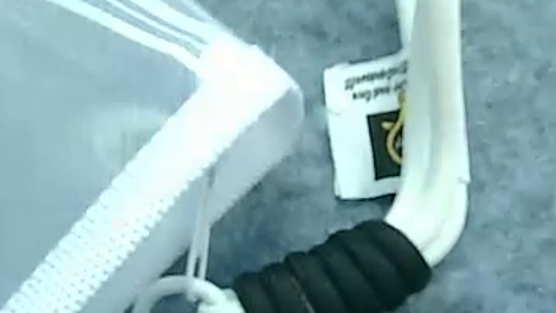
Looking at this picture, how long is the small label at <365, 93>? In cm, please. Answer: 3cm
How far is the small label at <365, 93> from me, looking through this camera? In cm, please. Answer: 15cm
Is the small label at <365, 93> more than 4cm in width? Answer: no
